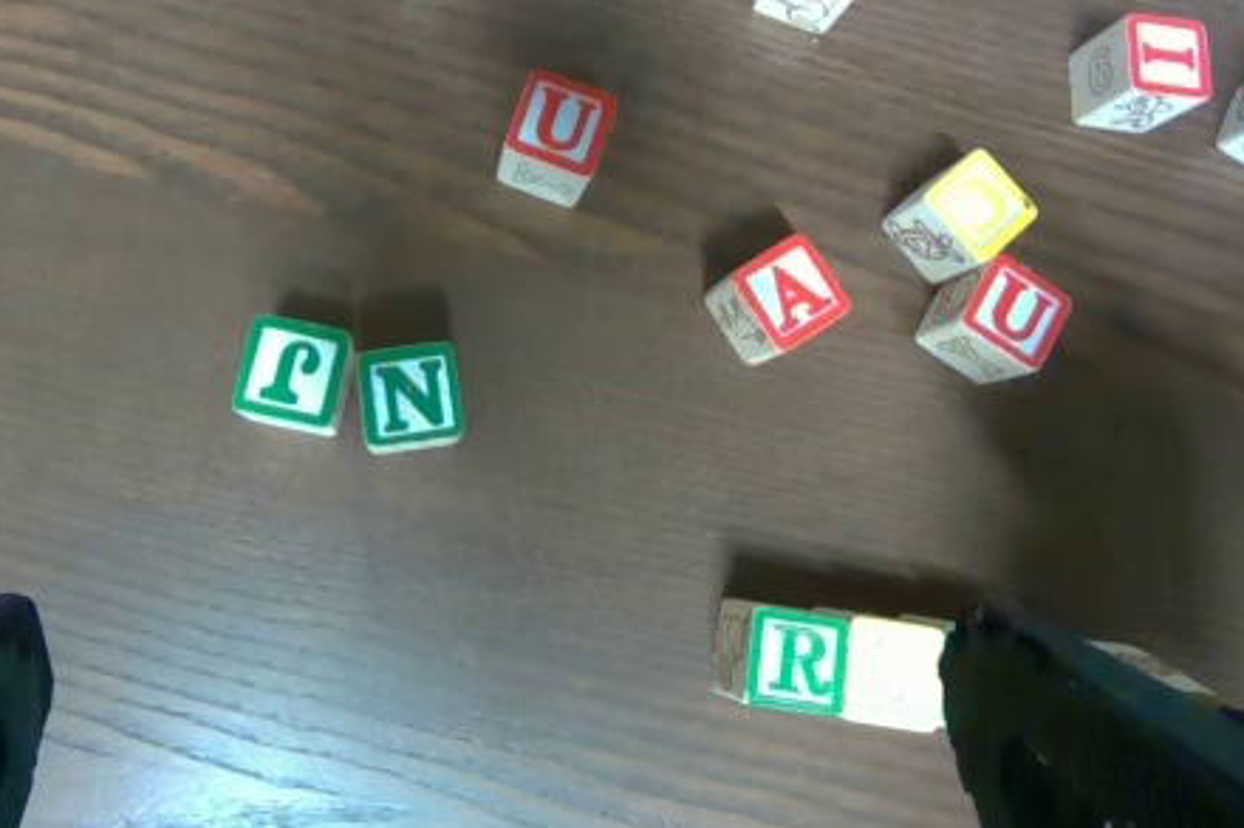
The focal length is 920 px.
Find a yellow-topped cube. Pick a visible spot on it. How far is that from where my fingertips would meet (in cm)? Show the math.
Where the fingertips would meet: at (476, 651), depth ≈ 9.5 cm
Yellow-topped cube: at (968, 213), depth ≈ 30.2 cm
Ahead = object depth − fingertip depth = 30.2 − 9.5 = 20.7 cm
Right of the fingertips ≈ 16.1 cm
Down from the fingertips ≈ -7.1 cm
Total distance = √(ahead² + right² + down²) = √(20.7² + 16.1² + (-7.1)²) = 27.2 cm
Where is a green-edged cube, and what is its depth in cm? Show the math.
Pixel: (778, 648)
Edge pixels: (715, 649), (847, 666)
Size in the image = √((847 − 715)² + (666 − 649)²) = 133 px
Actual size ≈ 3.9 cm
Distance = focal length × actual size ÷ size in the image = 920 × 3.9 ÷ 133 = 27.0 cm
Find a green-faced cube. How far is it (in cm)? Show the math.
Pixel: (295, 357)
Edge pixels: (283, 424), (305, 322)
Size in the image = √((305 − 283)² + (424 − 322)²) = 104 px
Actual size ≈ 3.1 cm
Distance = focal length × actual size ÷ size in the image = 920 × 3.1 ÷ 104 = 27.4 cm
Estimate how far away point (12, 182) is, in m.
0.307
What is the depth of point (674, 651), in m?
0.295
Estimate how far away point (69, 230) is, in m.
0.305
